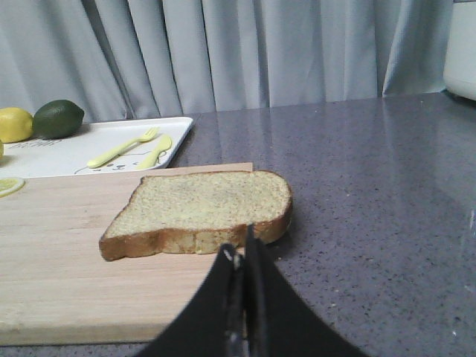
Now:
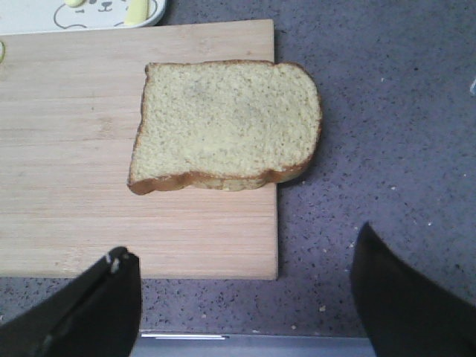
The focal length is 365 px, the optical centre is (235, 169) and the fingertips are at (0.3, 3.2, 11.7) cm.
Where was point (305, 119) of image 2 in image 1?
[276, 197]
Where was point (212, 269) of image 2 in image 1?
[171, 315]
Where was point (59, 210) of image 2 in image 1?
[19, 276]
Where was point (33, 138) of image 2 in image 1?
[19, 230]
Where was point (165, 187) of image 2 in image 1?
[137, 249]
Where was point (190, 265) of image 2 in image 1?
[146, 313]
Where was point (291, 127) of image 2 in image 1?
[264, 201]
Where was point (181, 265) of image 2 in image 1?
[137, 313]
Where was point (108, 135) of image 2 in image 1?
[93, 225]
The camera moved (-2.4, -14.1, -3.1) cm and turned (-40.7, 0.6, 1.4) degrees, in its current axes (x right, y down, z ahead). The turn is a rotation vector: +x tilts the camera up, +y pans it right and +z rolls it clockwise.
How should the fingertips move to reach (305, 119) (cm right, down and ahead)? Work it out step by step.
Match in image 1: (276, 197)
Lens distortion: small
Without the rotation = (276, 197) rotated by (40.7, -0.6, -1.4) degrees = (278, -100)
Shift in y = -100 − 119 = -219 px
Pixels from centre = -100 − 169 = -269 px
Depth = (focal length × move down − pixels from centre × move ahead) ÷ shift = (365 × (-14.1) − (-269) × (-3.1)) ÷ (-219) = (-5146.5 − 833.9) ÷ (-219) = -5980.4 ÷ (-219) = 27.3 cm
Right of the camera = (x − centre x) × depth ÷ focal length = (305 − 235) × 27.3 ÷ 365 = 5.2 cm
Down from the camera = (y − centre y) × depth ÷ focal length = (119 − 169) × 27.3 ÷ 365 = -3.7 cm
Offset = (right, down, depth) − fingertips = (5.2, -3.7, 27.3) − (0.3, 3.2, 11.7) = (4.9, -6.9, 15.6) cm
Between the fingers? no
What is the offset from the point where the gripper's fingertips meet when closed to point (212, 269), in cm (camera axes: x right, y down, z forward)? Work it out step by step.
Match in image 1: (171, 315)
Lens distortion: small
Without the rotation = (171, 315) rotated by (40.7, -0.6, -1.4) degrees = (168, 46)
Shift in y = 46 − 269 = -223 px
Pixels from centre = 46 − 169 = -123 px
Depth = (focal length × move down − pixels from centre × move ahead) ÷ shift = (365 × (-14.1) − (-123) × (-3.1)) ÷ (-223) = (-5146.5 − 381.3) ÷ (-223) = -5527.8 ÷ (-223) = 24.8 cm
Right of the camera = (x − centre x) × depth ÷ focal length = (212 − 235) × 24.8 ÷ 365 = -1.6 cm
Down from the camera = (y − centre y) × depth ÷ focal length = (269 − 169) × 24.8 ÷ 365 = 6.8 cm
Offset = (right, down, depth) − fingertips = (-1.6, 6.8, 24.8) − (0.3, 3.2, 11.7) = (-1.9, 3.6, 13.1) cm
Between the fingers? no
